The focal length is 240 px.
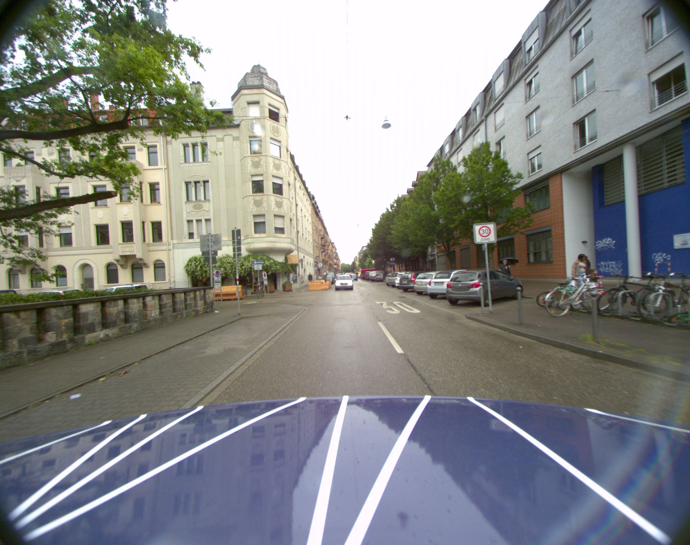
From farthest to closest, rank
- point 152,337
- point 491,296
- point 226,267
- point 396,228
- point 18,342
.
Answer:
point 396,228
point 226,267
point 491,296
point 152,337
point 18,342

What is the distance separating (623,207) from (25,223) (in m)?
26.3

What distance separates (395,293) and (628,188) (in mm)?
13290

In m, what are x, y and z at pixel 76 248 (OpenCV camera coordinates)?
(-25.20, -2.51, 22.62)

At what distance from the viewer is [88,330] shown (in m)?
5.62

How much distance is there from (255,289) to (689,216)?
1030 inches

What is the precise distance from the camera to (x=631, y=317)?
5.99 metres

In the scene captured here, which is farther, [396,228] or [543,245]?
[396,228]

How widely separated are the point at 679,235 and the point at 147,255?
35039 mm

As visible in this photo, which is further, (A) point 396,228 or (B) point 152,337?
(A) point 396,228

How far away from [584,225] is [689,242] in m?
5.65

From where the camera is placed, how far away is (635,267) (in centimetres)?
1197

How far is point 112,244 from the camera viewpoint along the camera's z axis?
891 inches

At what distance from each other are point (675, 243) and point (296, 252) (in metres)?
28.0

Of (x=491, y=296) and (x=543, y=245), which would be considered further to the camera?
(x=543, y=245)

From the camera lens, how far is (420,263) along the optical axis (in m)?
45.7

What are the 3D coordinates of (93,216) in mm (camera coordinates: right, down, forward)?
(-23565, -5477, 22607)

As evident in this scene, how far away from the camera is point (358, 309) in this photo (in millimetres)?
10888

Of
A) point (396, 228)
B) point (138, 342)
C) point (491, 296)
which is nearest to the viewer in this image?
point (138, 342)

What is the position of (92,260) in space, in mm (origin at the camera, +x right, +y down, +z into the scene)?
(-23768, -1370, 22692)

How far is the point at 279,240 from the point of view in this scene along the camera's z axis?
22.3 m

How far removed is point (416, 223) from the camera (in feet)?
80.6

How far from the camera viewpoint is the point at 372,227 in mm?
44058
